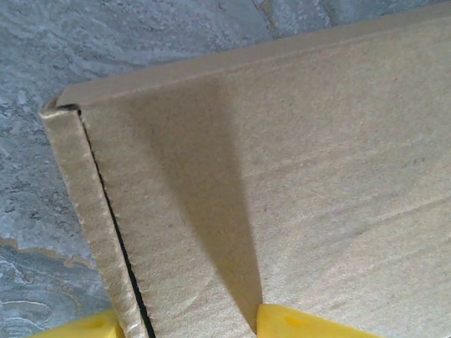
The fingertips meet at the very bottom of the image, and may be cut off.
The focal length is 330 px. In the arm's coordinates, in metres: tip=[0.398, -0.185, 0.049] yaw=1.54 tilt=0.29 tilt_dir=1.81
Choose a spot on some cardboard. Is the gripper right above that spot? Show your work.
Cardboard: pixel (276, 171)
Where the gripper would land: (192, 324)
Error right in the picture ≈ 0.018 m
Error up in the picture ≈ 0.046 m
Picture right, in the arm's axes = (cos(yaw), sin(yaw)) = (cos(1.54), sin(1.54)) = (0.031, 1.000)
Picture up, in the arm's axes = (-sin(yaw), cos(yaw)) = (-1.000, 0.031)
Move = error right · picture right + error up · picture up = 0.018 · (0.031, 1.000) + 0.046 · (-1.000, 0.031) = (-0.045, 0.019) m
Goal = tip + move = (0.398, -0.185) + (-0.045, 0.019) = (0.353, -0.166) m
Length of the move = √((-0.045)² + 0.019²) = 0.049 m
Lined up (within 0.02 m)? 0.049 ≥ 0.02, so no
